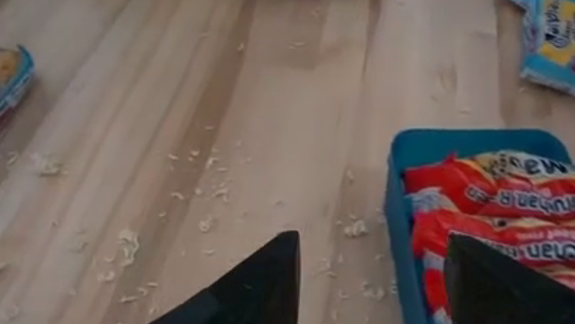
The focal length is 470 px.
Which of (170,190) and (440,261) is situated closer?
(440,261)

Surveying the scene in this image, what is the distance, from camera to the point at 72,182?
1.230 ft

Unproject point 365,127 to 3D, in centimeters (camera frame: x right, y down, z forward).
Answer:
(7.1, -3.1, 41.6)

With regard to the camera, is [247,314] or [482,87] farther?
[482,87]

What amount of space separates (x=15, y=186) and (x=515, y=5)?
55.0 centimetres

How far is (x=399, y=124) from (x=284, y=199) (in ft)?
0.434

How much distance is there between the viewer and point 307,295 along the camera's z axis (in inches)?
12.61

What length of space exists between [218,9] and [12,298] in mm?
339

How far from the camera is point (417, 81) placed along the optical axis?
455mm

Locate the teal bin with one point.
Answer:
(405, 274)

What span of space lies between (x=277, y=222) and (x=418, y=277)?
0.440 ft

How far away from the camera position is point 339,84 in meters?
0.450

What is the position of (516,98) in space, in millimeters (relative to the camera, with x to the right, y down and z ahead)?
(227, -63, 442)

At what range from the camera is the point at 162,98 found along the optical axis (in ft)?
1.417

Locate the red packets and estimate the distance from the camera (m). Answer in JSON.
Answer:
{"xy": [548, 248], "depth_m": 0.223}

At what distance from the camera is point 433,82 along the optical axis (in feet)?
1.490

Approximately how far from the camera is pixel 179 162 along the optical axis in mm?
389

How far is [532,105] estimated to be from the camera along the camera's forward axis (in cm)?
43.7
